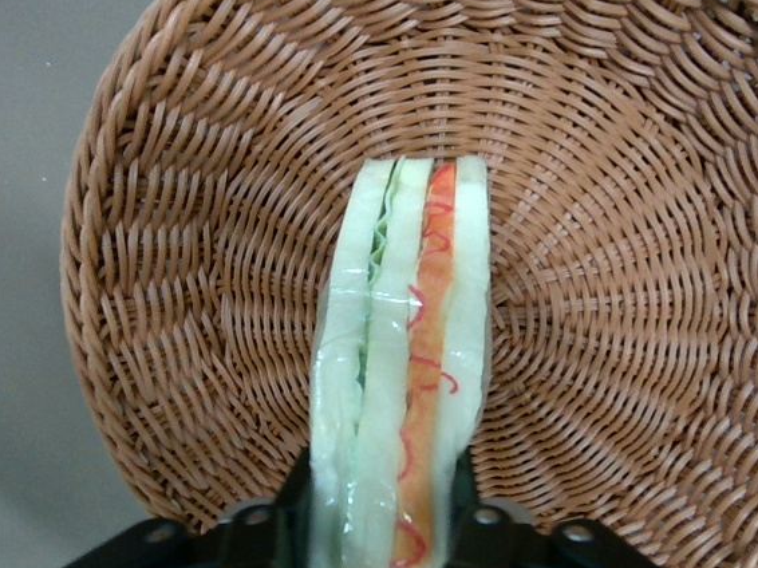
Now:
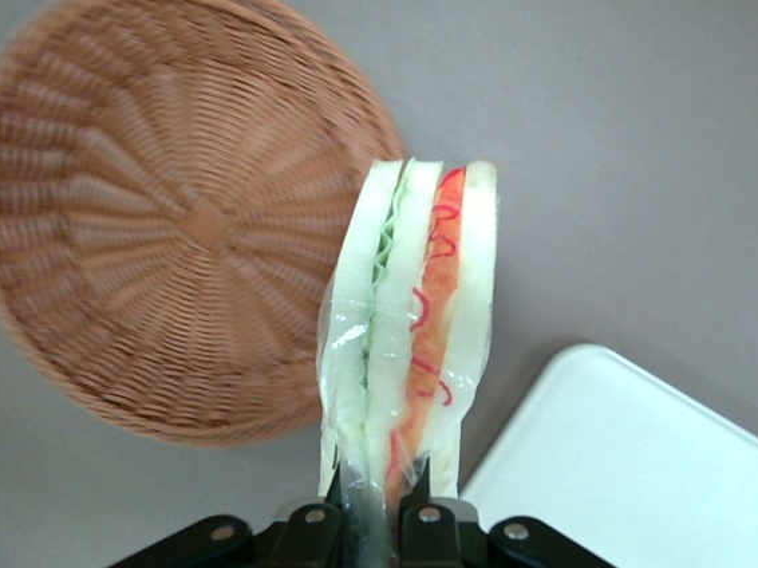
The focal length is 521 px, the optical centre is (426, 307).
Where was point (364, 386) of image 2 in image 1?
moved
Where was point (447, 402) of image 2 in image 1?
moved
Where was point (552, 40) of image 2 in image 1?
out of view
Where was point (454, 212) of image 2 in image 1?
moved
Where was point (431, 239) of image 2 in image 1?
moved
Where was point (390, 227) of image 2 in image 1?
moved
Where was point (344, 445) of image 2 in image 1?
moved
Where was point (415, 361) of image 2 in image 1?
moved
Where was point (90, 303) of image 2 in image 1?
[222, 371]
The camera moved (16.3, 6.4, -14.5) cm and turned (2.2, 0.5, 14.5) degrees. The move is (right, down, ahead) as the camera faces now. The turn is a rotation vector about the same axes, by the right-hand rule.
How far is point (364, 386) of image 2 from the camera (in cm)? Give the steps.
Match in image 1: it moved, so can't triangulate
Depth by eye ≈ 14.2 cm
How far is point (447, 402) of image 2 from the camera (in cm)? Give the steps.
Match in image 1: it moved, so can't triangulate
Depth by eye ≈ 14.2 cm
